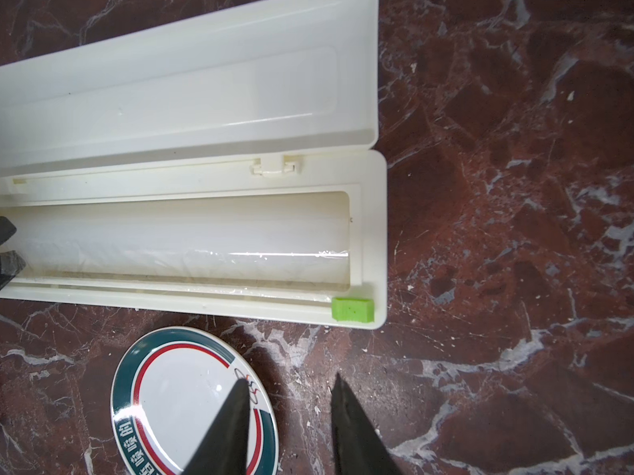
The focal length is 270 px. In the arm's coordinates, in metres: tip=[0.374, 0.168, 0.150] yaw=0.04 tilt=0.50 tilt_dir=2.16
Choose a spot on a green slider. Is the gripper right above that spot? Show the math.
Green slider: at (353, 309)
Spot straight below the gripper: (321, 325)
Gap right in the image ~ 0.019 m
Gap up in the image ~ 0.013 m
Image right, in the arm's axes = (cos(yaw), sin(yaw)) = (cos(0.04), sin(0.04)) = (0.999, 0.040)
Image up, in the arm's axes = (-sin(yaw), cos(yaw)) = (-0.040, 0.999)
Move = gap right * image right + gap up * image up = 0.019 * (0.999, 0.040) + 0.013 * (-0.040, 0.999) = (0.018, 0.014) m
New position = tip + move = (0.374, 0.168) + (0.018, 0.014) = (0.392, 0.182) m
Length of the move = sqrt(0.018**2 + 0.014**2) = 0.023 m
Lined up (within 0.02 m)? 0.023 >= 0.02, so no
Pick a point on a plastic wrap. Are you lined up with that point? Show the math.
Plastic wrap: at (183, 253)
Spot straight below the gripper: (321, 325)
Gap right in the image ~ -0.098 m
Gap up in the image ~ 0.035 m
Image right, in the arm's axes = (cos(yaw), sin(yaw)) = (cos(0.04), sin(0.04)) = (0.999, 0.040)
Image up, in the arm's axes = (-sin(yaw), cos(yaw)) = (-0.040, 0.999)
Move = gap right * image right + gap up * image up = -0.098 * (0.999, 0.040) + 0.035 * (-0.040, 0.999) = (-0.099, 0.031) m
New position = tip + move = (0.374, 0.168) + (-0.099, 0.031) = (0.275, 0.199) m
Length of the move = sqrt((-0.099)**2 + 0.031**2) = 0.104 m
Lined up (within 0.02 m)? 0.104 >= 0.02, so no
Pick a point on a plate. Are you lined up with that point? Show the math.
Plate: at (187, 401)
Spot straight below the gripper: (321, 325)
Gap right in the image ~ -0.147 m
Gap up in the image ~ -0.113 m
Image right, in the arm's axes = (cos(yaw), sin(yaw)) = (cos(0.04), sin(0.04)) = (0.999, 0.040)
Image up, in the arm's axes = (-sin(yaw), cos(yaw)) = (-0.040, 0.999)
Move = gap right * image right + gap up * image up = -0.147 * (0.999, 0.040) + (-0.113) * (-0.040, 0.999) = (-0.142, -0.119) m
New position = tip + move = (0.374, 0.168) + (-0.142, -0.119) = (0.232, 0.049) m
Length of the move = sqrt((-0.142)**2 + (-0.119)**2) = 0.185 m
Lined up (within 0.02 m)? 0.185 >= 0.02, so no
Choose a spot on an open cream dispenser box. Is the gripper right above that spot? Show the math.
Open cream dispenser box: at (163, 99)
Spot straight below the gripper: (321, 325)
Gap right in the image ~ -0.105 m
Gap up in the image ~ 0.130 m
Image right, in the arm's axes = (cos(yaw), sin(yaw)) = (cos(0.04), sin(0.04)) = (0.999, 0.040)
Image up, in the arm's axes = (-sin(yaw), cos(yaw)) = (-0.040, 0.999)
Move = gap right * image right + gap up * image up = -0.105 * (0.999, 0.040) + 0.130 * (-0.040, 0.999) = (-0.110, 0.126) m
New position = tip + move = (0.374, 0.168) + (-0.110, 0.126) = (0.264, 0.294) m
Length of the move = sqrt((-0.110)**2 + 0.126**2) = 0.167 m
Lined up (within 0.02 m)? 0.167 >= 0.02, so no
